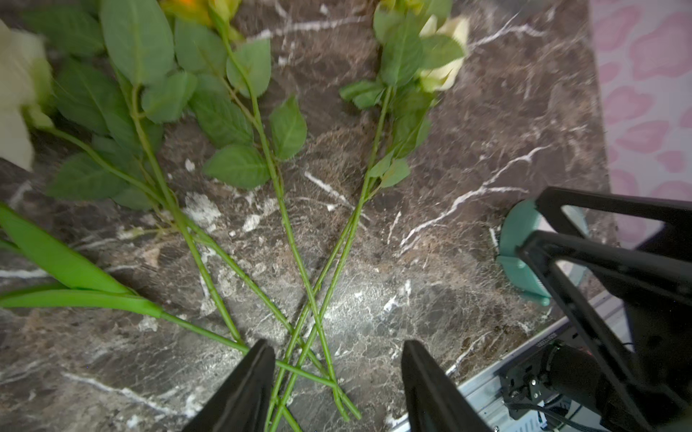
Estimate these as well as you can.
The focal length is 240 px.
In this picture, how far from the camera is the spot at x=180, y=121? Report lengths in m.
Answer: 0.207 meters
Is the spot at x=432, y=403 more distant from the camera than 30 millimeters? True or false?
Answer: True
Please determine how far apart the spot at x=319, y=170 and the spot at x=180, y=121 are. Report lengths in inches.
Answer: 5.0 inches
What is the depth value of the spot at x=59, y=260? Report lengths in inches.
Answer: 6.7 inches
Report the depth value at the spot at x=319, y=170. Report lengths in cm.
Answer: 24.6 centimeters
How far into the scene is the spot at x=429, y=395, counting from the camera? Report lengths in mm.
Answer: 72 millimeters
